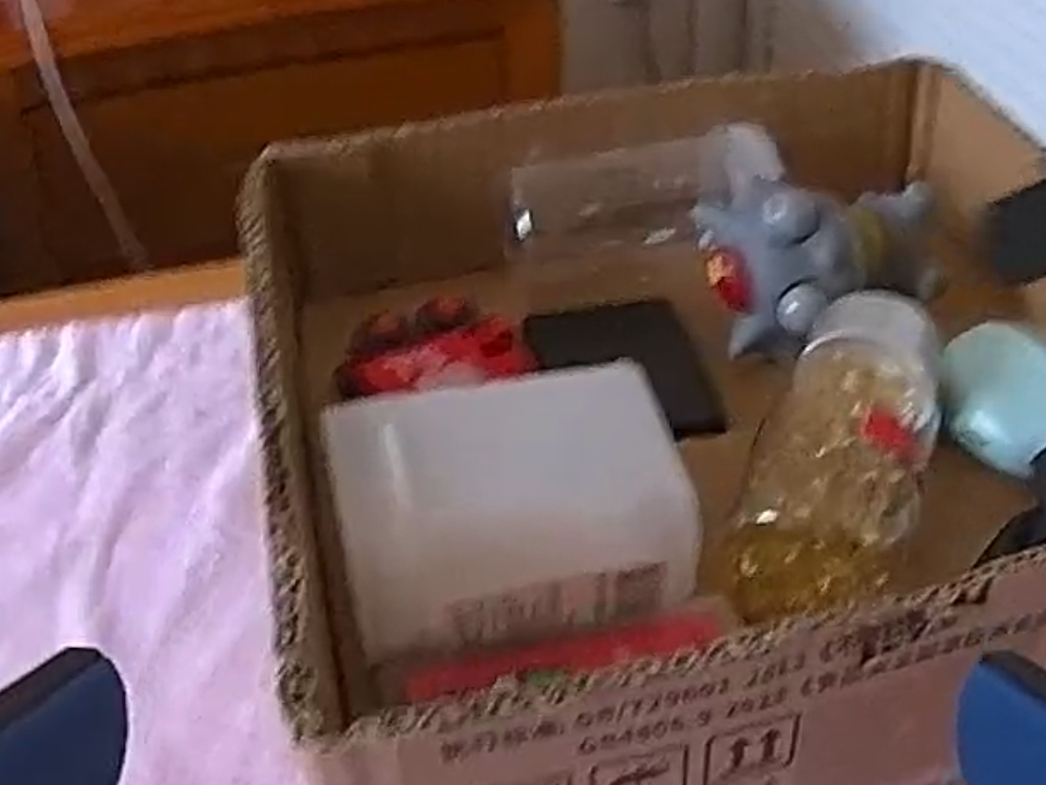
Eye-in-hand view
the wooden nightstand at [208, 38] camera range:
36 inches
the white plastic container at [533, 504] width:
3 inches
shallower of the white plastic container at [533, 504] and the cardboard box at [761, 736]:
The cardboard box
